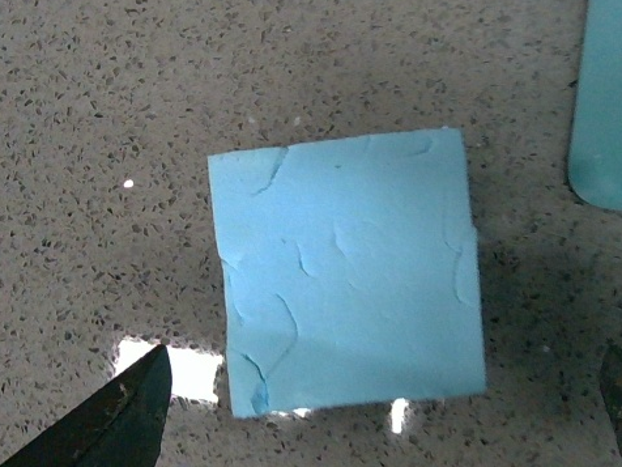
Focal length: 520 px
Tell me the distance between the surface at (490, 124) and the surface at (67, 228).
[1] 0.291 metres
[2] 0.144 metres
2
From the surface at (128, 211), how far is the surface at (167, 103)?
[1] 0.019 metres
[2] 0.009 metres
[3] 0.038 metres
3
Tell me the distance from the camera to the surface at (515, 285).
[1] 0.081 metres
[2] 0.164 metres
2
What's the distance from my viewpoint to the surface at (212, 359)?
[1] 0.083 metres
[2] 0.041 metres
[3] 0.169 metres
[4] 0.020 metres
3
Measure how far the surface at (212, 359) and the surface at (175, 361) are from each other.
0.012 metres
